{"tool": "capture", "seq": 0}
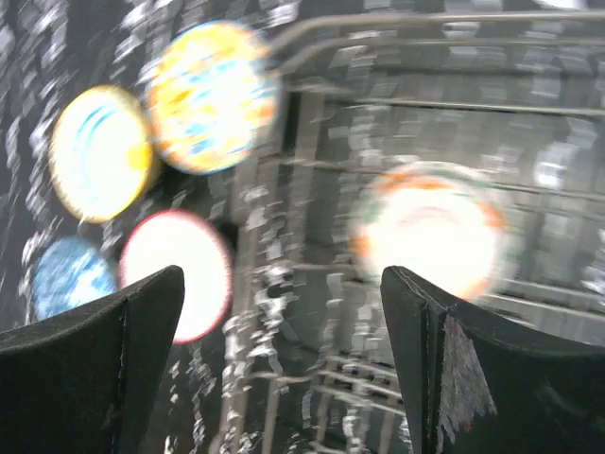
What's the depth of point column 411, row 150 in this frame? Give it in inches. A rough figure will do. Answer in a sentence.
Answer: As far as I can tell, point column 411, row 150 is 12 in from the camera.
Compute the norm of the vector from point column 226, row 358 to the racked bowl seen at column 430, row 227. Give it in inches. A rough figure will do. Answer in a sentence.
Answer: In the real scene, point column 226, row 358 and the racked bowl seen at column 430, row 227 are separated by 10 in, point to point.
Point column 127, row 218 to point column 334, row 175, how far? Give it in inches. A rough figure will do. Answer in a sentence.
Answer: The segment joining point column 127, row 218 and point column 334, row 175 has a length of 10 in.
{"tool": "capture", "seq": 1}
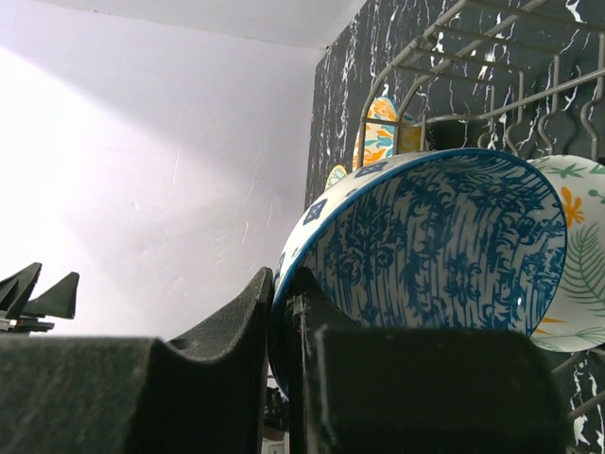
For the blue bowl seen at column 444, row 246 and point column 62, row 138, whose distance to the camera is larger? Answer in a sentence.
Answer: Checking the blue bowl seen at column 444, row 246 against point column 62, row 138, the farther from the camera turns out to be point column 62, row 138.
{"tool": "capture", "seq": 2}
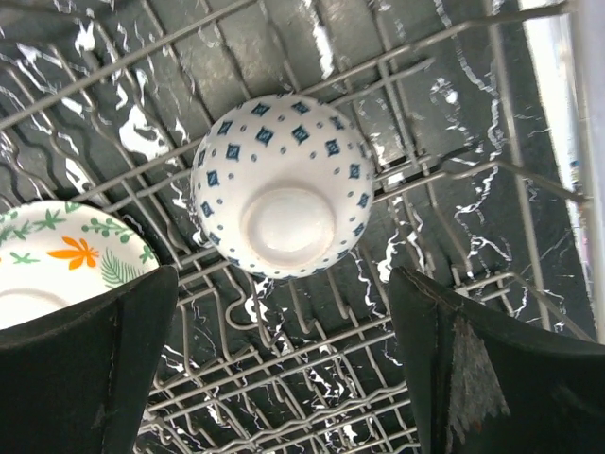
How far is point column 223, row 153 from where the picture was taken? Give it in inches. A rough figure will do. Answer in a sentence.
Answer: The picture puts point column 223, row 153 at a depth of 8 in.
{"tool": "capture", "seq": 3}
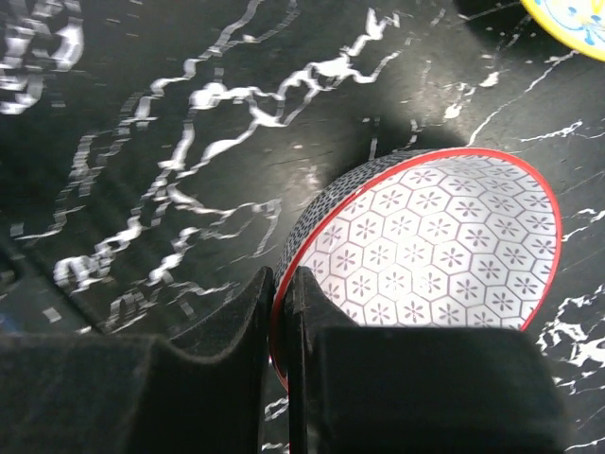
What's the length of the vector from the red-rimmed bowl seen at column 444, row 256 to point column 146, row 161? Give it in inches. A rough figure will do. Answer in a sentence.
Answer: As the crow flies, the red-rimmed bowl seen at column 444, row 256 to point column 146, row 161 is 7 in.
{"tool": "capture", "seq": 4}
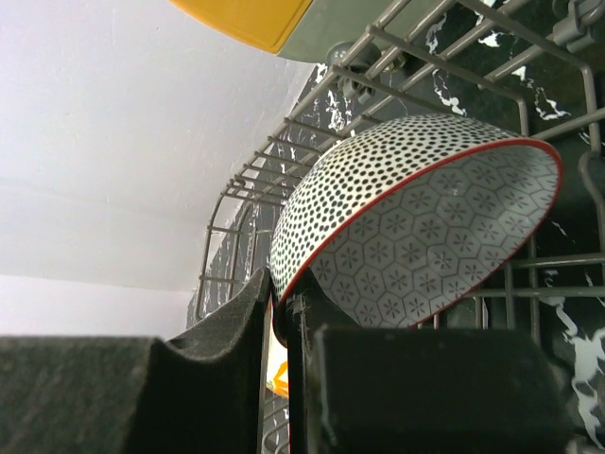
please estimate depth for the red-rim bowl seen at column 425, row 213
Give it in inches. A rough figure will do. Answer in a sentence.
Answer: The range from the camera to the red-rim bowl seen at column 425, row 213 is 7 in.
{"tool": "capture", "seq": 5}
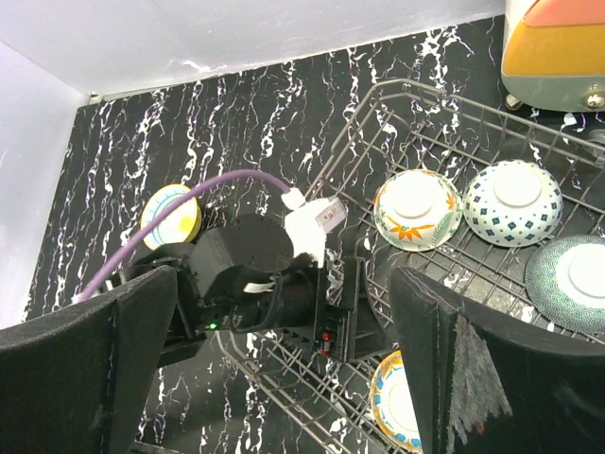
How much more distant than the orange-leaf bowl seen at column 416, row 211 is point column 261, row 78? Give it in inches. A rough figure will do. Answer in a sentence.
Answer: The depth of point column 261, row 78 minus the depth of the orange-leaf bowl seen at column 416, row 211 comes out to 10 in.
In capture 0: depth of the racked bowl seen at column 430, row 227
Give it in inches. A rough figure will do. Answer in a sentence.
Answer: The depth of the racked bowl seen at column 430, row 227 is 10 in.
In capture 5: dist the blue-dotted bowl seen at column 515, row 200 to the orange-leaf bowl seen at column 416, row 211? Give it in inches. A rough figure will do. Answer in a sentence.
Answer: Between the blue-dotted bowl seen at column 515, row 200 and the orange-leaf bowl seen at column 416, row 211, the distance is 4 in.
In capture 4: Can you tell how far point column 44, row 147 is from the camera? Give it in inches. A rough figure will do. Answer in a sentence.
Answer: The estimated depth of point column 44, row 147 from the camera is 23 in.
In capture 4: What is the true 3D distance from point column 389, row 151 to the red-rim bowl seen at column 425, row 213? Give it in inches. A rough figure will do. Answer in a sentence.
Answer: The red-rim bowl seen at column 425, row 213 lies at a distance from point column 389, row 151 of about 3 in.
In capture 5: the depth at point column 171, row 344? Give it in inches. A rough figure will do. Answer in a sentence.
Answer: The estimated depth of point column 171, row 344 from the camera is 11 in.
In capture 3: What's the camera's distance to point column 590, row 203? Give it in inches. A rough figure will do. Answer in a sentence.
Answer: Relative to the camera, point column 590, row 203 sits at a depth of 7 in.
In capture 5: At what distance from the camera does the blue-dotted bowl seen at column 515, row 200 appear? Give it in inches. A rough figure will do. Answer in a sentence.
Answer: The z-distance from the camera to the blue-dotted bowl seen at column 515, row 200 is 17 in.
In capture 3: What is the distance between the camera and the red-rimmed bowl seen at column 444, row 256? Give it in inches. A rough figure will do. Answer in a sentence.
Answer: The estimated depth of the red-rimmed bowl seen at column 444, row 256 from the camera is 7 in.
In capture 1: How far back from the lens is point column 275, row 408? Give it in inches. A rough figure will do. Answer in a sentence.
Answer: The camera is separated from point column 275, row 408 by 27 in.
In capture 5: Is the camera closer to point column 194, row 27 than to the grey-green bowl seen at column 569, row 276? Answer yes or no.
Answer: No.
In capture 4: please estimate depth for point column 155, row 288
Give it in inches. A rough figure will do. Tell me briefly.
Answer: Point column 155, row 288 sits 42 in from the camera.
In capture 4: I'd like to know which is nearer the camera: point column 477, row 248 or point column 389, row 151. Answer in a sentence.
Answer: Comparing point column 477, row 248 with point column 389, row 151, the nearer to the camera is point column 389, row 151.
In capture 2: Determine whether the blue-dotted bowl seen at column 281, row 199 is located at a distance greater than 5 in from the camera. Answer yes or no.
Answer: Yes.
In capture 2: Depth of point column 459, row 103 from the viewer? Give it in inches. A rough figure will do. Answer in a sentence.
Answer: Along the camera's viewing axis, point column 459, row 103 is 9 in out.
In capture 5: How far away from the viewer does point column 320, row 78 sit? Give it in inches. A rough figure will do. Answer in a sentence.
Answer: Measured from the camera, point column 320, row 78 is 26 in away.
